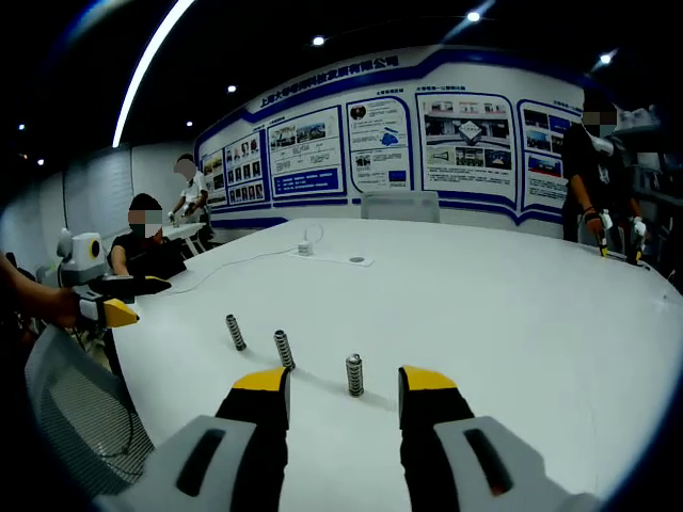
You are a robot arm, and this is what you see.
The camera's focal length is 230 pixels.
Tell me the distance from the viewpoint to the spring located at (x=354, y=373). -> approximately 203mm
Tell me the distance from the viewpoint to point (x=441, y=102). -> approximately 1585mm
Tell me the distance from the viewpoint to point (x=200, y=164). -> approximately 3627mm
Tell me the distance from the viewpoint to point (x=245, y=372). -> approximately 252mm
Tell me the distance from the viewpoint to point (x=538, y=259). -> approximately 512mm
